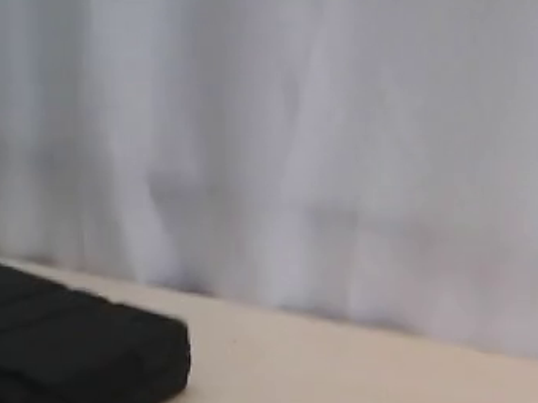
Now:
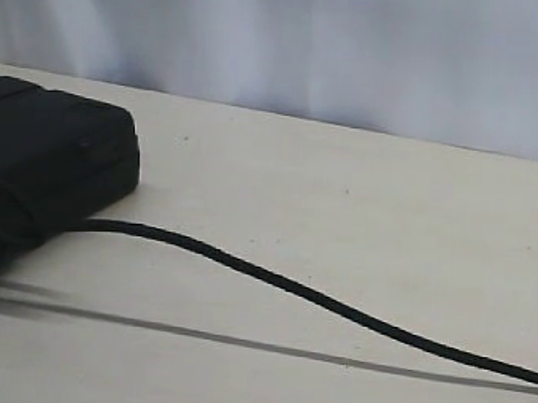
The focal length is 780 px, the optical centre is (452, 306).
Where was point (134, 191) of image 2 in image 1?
[182, 392]
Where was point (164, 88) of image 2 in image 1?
[216, 292]
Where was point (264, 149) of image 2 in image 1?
[304, 352]
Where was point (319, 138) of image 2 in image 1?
[356, 341]
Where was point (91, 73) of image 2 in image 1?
[150, 279]
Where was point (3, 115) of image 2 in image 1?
[74, 322]
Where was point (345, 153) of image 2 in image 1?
[379, 355]
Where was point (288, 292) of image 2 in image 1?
out of view
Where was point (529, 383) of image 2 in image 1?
out of view
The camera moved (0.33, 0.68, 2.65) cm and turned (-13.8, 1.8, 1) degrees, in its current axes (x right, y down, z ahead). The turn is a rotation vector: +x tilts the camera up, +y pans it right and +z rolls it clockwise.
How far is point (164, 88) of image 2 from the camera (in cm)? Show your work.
In image 1: (216, 292)
Lens distortion: small
With the camera's turn undone = (216, 292) rotated by (13.8, -1.8, -1) degrees = (178, 103)
Disparity in y = 103 - 88 = 15 px
Pixels from centre = 103 - 306 = -203 px
Depth = (focal length * move down - pixels from centre * move ahead) / disparity = (780 * 0.68 - (-203) * 2.65) / 15 = (530.4 - (-537.95)) / 15 = 1068.35 / 15 = 71.2 cm
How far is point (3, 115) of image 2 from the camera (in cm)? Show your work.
In image 1: (74, 322)
Lens distortion: too large to triangulate
Depth by eye: about 48.3 cm
